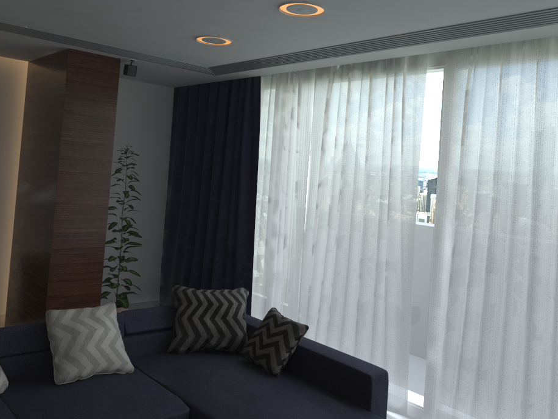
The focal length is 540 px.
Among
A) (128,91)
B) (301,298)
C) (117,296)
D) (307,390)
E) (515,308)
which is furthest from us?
(128,91)

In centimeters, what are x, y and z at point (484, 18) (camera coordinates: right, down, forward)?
(109, -101, 276)

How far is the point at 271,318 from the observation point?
12.9 ft

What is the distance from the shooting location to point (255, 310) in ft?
16.9

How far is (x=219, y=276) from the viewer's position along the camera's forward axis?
5.44m

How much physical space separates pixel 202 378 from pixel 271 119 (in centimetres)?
246

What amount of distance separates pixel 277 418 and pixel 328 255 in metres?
1.63

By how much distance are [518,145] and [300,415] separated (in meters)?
2.02

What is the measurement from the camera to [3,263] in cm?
526

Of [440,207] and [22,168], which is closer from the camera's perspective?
[440,207]

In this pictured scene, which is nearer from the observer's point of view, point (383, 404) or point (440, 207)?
point (383, 404)

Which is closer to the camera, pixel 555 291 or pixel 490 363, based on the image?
pixel 555 291

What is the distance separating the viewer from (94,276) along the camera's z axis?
467cm

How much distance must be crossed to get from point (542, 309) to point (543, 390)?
455 millimetres

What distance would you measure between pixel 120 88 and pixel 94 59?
128 cm

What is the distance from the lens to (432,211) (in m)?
3.85

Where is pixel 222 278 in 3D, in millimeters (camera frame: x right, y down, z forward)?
(-563, 679, 5445)

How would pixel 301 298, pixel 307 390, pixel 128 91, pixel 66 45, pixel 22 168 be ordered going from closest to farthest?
pixel 307 390, pixel 66 45, pixel 301 298, pixel 22 168, pixel 128 91

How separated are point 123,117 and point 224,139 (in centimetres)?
122

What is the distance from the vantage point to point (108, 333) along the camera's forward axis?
11.6 ft

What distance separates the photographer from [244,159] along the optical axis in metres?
5.15

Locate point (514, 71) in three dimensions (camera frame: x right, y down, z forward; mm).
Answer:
(1453, -848, 3246)

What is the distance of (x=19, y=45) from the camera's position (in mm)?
4338
